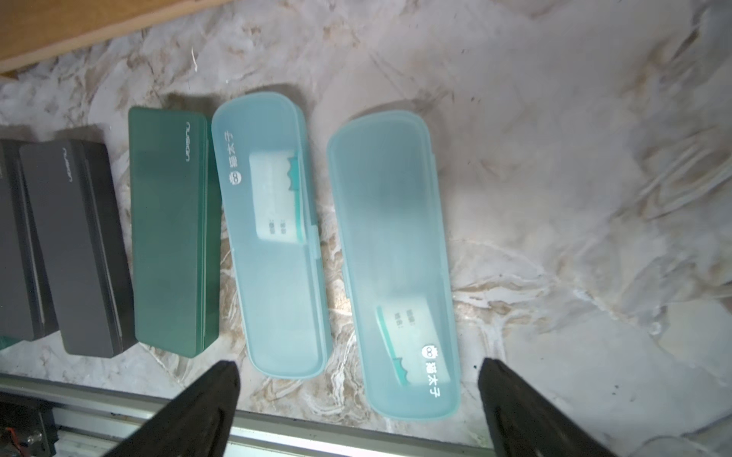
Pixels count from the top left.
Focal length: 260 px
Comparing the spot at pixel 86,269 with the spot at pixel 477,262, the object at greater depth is the spot at pixel 86,269.
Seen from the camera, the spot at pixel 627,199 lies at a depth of 7 inches.
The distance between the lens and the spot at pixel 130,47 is 9 inches.
